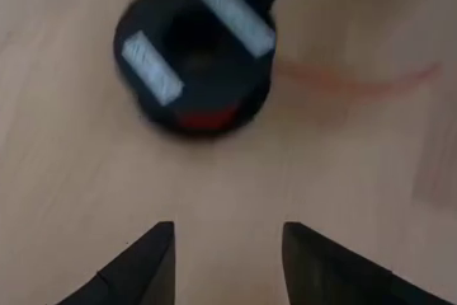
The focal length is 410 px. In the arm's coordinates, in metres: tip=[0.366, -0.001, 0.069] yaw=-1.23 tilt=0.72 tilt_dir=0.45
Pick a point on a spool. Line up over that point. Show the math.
Spool: at (196, 54)
Where the gripper would land: (231, 274)
Error right in the picture ≈ -0.011 m
Error up in the picture ≈ 0.085 m
Picture right, in the arm's axes = (cos(yaw), sin(yaw)) = (cos(-1.23), sin(-1.23)) = (0.334, -0.942)
Picture up, in the arm's axes = (-sin(yaw), cos(yaw)) = (0.942, 0.334)
Move = error right × picture right + error up × picture up = -0.011 × (0.334, -0.942) + 0.085 × (0.942, 0.334) = (0.076, 0.039) m
Goal = tip + move = (0.366, -0.001) + (0.076, 0.039) = (0.442, 0.038) m
Length of the move = √(0.076² + 0.039²) = 0.085 m
Already lined up (within 0.02 m)? 0.085 ≥ 0.02, so no
